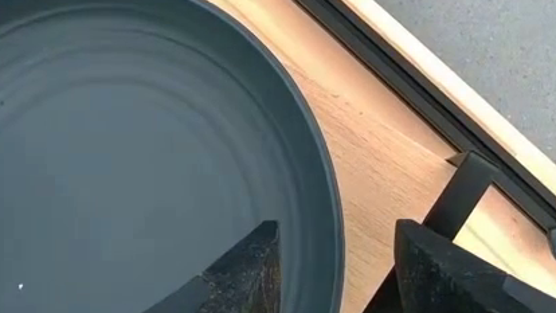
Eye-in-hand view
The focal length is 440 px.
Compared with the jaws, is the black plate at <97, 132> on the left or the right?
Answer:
left
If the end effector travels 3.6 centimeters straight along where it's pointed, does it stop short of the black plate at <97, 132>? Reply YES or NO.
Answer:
YES
